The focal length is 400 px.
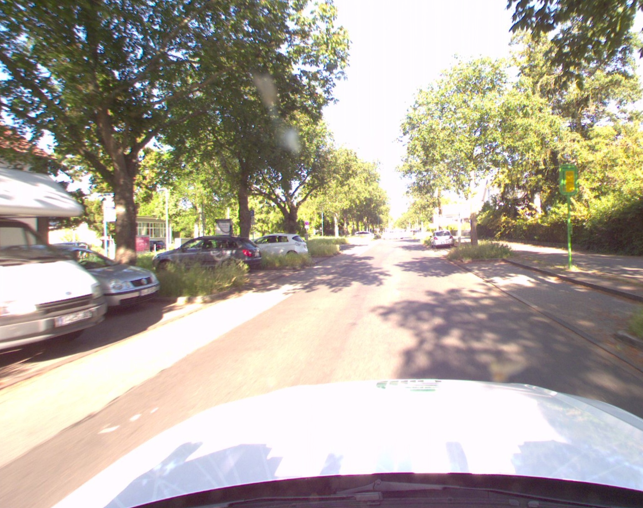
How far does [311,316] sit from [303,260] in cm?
1216

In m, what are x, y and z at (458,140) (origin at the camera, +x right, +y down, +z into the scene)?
(6.94, -5.63, 19.12)

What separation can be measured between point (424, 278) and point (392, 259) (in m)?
8.09

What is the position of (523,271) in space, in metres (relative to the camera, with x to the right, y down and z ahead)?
(6.99, 0.62, 12.97)

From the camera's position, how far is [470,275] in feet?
43.0

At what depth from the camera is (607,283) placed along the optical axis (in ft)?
27.5

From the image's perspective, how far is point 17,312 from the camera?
19.4 ft

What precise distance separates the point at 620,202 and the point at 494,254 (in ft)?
18.6

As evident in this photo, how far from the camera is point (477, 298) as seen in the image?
869 cm

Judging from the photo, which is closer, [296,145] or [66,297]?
[66,297]

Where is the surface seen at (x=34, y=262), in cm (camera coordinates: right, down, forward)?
(-383, 8, 655)

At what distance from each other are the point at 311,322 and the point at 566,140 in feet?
68.2

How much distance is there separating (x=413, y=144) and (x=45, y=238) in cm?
1532

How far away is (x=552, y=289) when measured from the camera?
30.1 ft

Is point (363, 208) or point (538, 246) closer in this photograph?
point (538, 246)

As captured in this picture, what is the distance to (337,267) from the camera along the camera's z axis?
58.5 ft

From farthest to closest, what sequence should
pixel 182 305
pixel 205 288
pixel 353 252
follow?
1. pixel 353 252
2. pixel 205 288
3. pixel 182 305

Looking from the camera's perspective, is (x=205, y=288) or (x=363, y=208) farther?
(x=363, y=208)

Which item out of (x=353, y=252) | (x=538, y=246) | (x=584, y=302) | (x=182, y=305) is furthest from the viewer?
(x=353, y=252)

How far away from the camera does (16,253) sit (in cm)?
664

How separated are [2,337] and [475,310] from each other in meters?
6.75

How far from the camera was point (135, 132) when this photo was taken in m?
12.1

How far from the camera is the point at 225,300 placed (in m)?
10.9
